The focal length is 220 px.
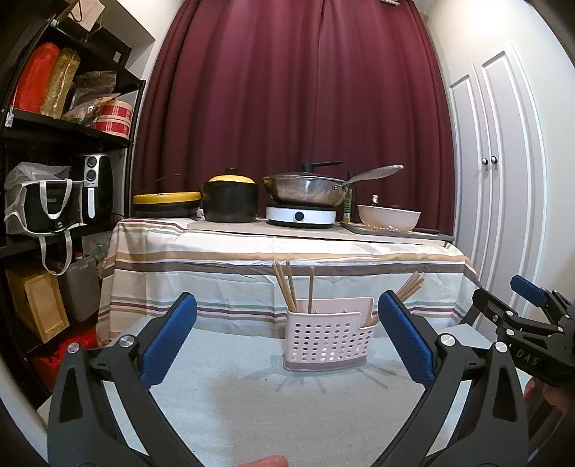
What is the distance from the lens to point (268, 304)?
0.606m

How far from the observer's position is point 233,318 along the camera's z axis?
618 millimetres

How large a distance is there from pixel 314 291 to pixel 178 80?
129.8 cm

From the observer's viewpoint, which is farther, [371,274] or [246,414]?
[371,274]

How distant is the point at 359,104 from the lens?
3.308 feet

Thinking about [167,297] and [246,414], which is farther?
[167,297]

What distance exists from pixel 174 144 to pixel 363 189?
41.29 inches

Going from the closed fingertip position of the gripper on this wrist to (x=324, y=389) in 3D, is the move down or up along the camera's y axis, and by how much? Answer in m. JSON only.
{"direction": "down", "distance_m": 0.265}

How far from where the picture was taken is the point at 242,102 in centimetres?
103.9

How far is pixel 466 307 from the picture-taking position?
553 millimetres

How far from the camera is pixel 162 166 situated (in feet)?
3.391

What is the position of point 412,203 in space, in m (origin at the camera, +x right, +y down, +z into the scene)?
(0.688, -0.160, 1.077)

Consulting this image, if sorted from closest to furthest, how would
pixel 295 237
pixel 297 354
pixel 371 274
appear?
pixel 297 354 → pixel 371 274 → pixel 295 237

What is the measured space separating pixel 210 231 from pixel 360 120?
3.077 feet

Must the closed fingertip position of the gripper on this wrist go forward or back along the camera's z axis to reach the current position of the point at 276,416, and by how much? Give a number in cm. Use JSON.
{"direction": "forward", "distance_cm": 14.1}

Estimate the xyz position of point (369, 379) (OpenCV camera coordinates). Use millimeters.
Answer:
(169, 303, 360)

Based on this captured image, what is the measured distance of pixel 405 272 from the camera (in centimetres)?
58.1

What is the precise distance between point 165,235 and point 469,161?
1450 millimetres

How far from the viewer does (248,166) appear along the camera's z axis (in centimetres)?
111.3

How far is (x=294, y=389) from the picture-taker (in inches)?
13.39

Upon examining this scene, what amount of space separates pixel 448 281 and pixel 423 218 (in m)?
0.521

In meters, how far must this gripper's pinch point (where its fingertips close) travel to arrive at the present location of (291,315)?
0.275

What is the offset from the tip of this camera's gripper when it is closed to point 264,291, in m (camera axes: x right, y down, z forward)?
(-0.064, 0.132, 0.470)

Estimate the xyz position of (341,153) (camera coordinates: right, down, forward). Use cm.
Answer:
(27.6, -40.4, 106.2)

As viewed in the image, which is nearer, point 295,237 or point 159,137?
point 295,237

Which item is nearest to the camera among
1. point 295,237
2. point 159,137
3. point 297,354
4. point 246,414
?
point 246,414

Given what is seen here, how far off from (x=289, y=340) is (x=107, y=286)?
68.2 centimetres
